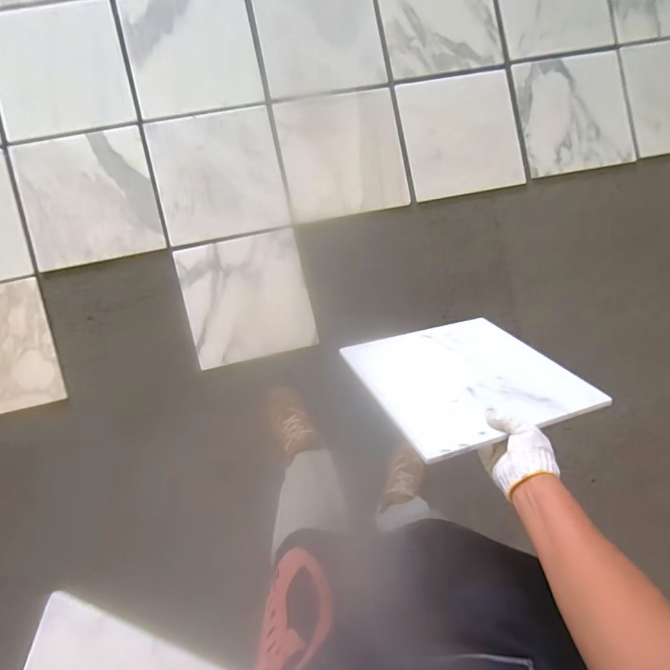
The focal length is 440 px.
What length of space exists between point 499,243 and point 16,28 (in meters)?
1.250

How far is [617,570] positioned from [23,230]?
4.082 ft

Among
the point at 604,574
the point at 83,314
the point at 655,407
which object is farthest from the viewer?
the point at 655,407

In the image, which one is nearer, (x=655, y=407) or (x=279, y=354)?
(x=279, y=354)

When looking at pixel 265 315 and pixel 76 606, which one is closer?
pixel 76 606

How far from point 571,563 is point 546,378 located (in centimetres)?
30.4

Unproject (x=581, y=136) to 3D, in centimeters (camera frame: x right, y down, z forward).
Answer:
(66.3, -52.9, 116.1)

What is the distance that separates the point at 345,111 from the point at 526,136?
48.3 centimetres

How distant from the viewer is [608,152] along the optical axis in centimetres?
115.8

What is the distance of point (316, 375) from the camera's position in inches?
43.47

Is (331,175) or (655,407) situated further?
(655,407)

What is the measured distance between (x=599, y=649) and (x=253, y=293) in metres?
0.937

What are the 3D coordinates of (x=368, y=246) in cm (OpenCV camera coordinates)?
(8.9, -22.7, 113.7)

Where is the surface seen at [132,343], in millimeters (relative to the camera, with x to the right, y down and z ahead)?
(-488, 22, 1085)

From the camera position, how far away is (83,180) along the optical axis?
104.1 centimetres

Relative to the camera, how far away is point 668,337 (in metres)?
1.416

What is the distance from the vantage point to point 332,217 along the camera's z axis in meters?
1.093

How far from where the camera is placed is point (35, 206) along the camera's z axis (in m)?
1.035

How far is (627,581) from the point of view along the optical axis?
0.361 m

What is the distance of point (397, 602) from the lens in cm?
69.9

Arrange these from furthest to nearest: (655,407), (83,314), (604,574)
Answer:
(655,407) > (83,314) > (604,574)

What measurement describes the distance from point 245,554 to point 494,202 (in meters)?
1.110

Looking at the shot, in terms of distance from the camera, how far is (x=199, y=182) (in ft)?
3.510
